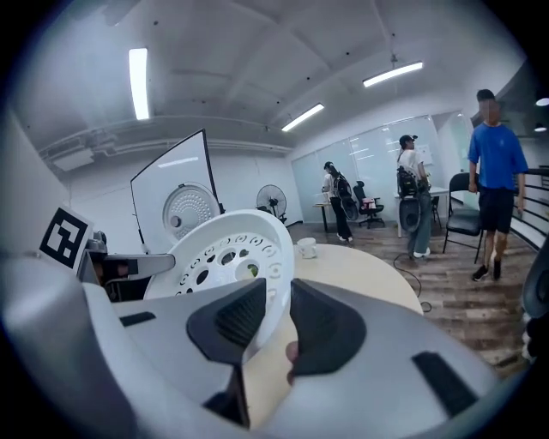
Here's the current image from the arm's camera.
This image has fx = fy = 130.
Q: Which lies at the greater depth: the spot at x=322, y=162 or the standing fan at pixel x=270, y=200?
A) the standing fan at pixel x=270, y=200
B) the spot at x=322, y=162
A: B
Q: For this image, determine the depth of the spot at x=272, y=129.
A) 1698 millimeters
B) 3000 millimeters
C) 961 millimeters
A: B
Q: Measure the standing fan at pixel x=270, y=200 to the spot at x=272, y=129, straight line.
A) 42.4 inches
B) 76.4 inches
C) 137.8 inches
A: B
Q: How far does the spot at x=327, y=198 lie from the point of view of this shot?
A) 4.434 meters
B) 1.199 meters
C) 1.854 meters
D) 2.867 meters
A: D
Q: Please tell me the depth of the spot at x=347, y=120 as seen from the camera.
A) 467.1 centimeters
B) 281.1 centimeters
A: B
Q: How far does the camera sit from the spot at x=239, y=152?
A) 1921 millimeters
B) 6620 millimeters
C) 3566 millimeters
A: C
